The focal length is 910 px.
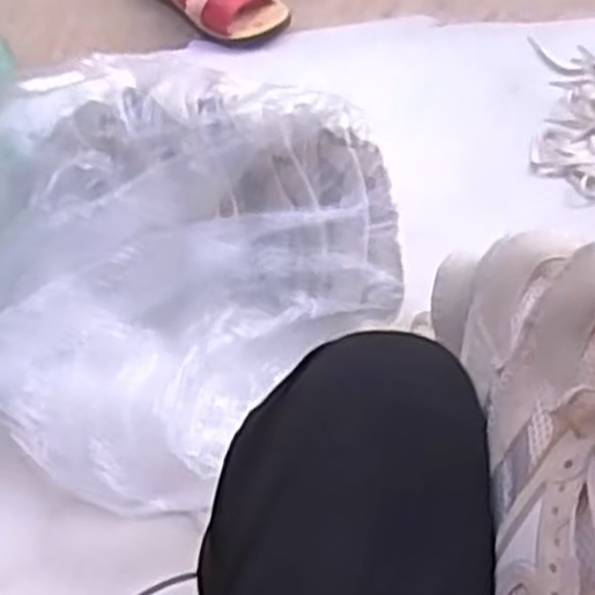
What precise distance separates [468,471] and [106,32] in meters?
0.907

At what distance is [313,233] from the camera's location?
33.39 inches

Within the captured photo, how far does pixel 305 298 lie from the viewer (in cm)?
81.6

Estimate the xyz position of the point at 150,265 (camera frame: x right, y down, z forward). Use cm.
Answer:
(-13.3, -2.9, 83.8)

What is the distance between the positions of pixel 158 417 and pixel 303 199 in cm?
25.3

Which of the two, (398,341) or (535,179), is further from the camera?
(535,179)

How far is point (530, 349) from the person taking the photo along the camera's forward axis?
41.2 cm

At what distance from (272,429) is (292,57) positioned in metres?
0.731

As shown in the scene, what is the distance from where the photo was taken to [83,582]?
0.837 m

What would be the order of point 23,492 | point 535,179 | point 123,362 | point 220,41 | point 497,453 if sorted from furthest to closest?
point 220,41
point 535,179
point 23,492
point 123,362
point 497,453

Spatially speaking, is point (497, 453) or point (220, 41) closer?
point (497, 453)

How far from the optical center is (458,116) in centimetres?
102.6

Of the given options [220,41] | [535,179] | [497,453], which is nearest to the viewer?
[497,453]

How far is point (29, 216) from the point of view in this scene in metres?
0.832

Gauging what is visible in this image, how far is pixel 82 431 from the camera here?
0.773m

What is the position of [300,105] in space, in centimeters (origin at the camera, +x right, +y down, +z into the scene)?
(0.4, -17.9, 85.8)

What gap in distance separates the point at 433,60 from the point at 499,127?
0.405 ft

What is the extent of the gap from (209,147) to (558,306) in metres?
0.516

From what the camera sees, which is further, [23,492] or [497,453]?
[23,492]

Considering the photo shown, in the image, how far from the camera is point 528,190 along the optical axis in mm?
973

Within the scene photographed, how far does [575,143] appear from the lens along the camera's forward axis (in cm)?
99.4

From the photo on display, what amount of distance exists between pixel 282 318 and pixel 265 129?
0.186 m

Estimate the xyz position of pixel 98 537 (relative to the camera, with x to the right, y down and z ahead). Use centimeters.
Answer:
(-18.6, 22.6, 85.9)
